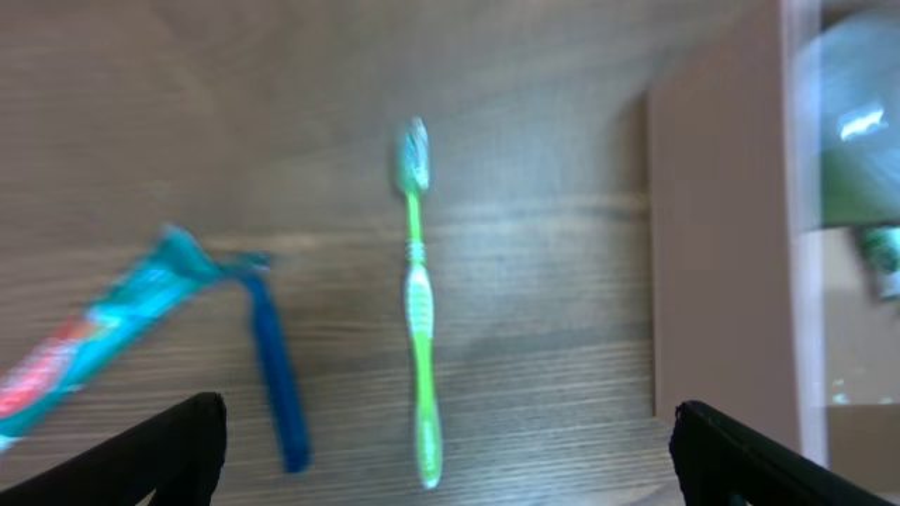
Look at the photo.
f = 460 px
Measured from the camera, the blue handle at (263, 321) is 9 inches away.
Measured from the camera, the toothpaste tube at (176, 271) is 9 inches away.
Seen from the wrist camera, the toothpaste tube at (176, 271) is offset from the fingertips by 6 inches left.
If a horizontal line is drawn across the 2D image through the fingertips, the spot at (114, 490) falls below it.
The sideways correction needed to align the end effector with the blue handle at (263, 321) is 4 inches left.
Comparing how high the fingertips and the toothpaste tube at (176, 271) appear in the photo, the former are lower.
